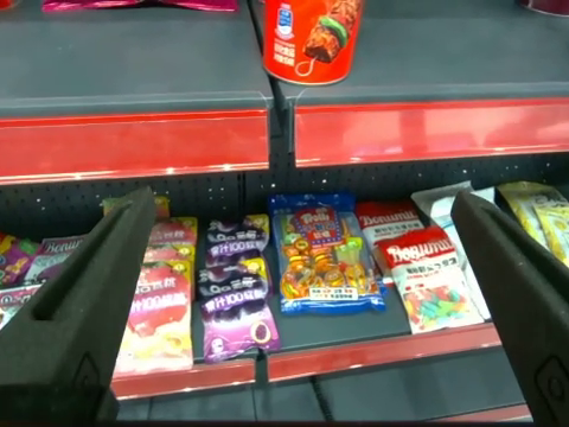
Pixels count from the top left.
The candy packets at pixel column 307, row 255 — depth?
63.6 cm

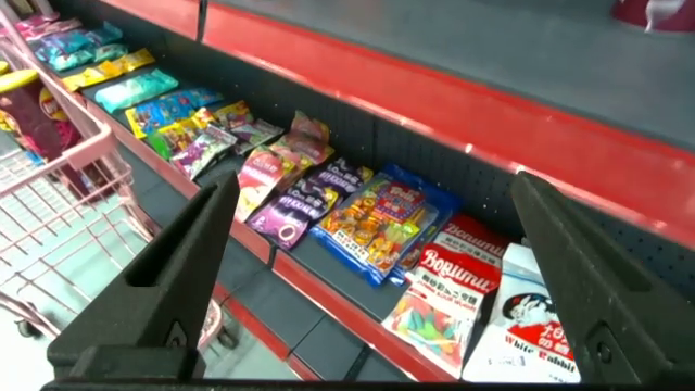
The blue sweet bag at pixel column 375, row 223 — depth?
64.6 cm

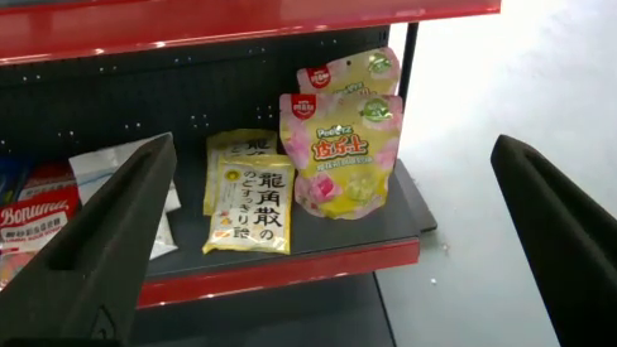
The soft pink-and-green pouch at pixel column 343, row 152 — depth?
60.5 cm

